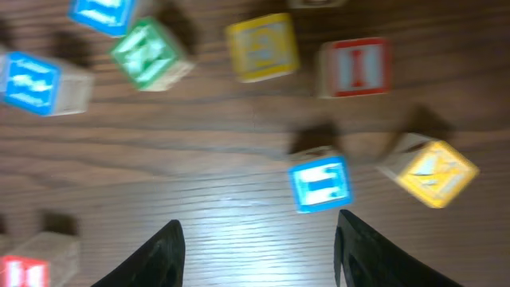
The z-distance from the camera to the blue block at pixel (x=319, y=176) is 5.9 inches.
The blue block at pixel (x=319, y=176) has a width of 1.3 inches.
